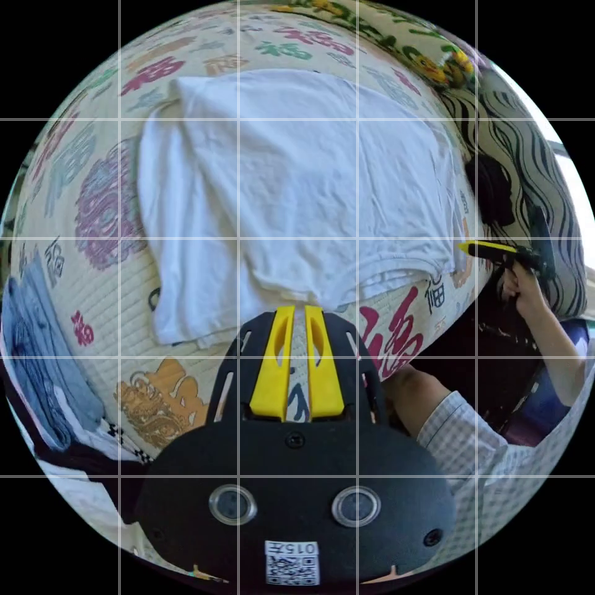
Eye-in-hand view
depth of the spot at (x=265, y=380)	7.2 centimetres
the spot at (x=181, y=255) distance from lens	15.5 centimetres
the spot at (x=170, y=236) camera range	14.4 centimetres
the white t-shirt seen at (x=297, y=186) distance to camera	17.5 centimetres
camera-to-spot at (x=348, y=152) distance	18.7 centimetres
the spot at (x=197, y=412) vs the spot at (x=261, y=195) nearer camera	the spot at (x=261, y=195)
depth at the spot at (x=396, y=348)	30.6 centimetres
